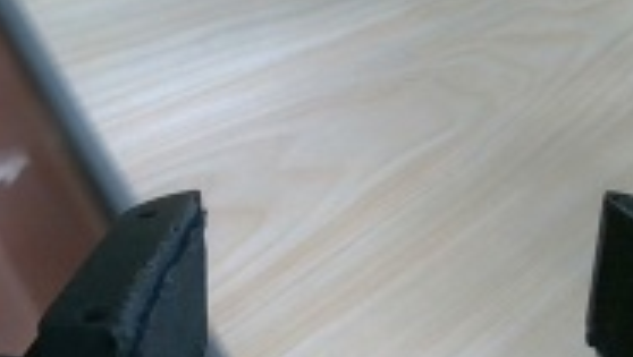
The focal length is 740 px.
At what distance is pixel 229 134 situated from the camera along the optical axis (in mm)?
290

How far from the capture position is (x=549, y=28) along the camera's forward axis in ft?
1.331

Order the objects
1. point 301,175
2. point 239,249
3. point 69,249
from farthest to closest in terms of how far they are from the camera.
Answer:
1. point 301,175
2. point 239,249
3. point 69,249

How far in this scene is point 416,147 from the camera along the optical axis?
330 millimetres

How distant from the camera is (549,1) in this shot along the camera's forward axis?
1.363 feet

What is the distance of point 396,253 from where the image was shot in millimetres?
302

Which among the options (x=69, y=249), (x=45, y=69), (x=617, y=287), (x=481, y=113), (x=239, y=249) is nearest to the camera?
(x=617, y=287)

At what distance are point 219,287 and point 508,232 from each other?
14.2 cm

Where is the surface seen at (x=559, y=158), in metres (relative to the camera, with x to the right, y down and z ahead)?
(0.122, -0.010, 0.368)

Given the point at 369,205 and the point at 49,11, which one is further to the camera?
the point at 369,205

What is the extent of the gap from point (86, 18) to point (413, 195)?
15.0 cm

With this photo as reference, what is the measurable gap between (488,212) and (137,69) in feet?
0.539

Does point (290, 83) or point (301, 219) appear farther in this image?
point (290, 83)

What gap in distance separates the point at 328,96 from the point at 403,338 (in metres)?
0.107

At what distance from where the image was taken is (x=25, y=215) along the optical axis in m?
0.207

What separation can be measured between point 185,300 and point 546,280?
0.898 feet

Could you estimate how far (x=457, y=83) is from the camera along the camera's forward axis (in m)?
0.357

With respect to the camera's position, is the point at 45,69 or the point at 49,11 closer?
the point at 45,69

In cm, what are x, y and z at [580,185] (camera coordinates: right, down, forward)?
(13.3, 0.4, 36.7)

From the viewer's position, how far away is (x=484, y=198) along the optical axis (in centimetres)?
33.5

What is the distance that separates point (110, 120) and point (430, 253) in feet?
0.456

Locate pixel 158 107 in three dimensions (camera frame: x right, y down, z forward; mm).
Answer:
(-59, -27, 281)

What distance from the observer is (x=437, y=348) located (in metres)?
0.294
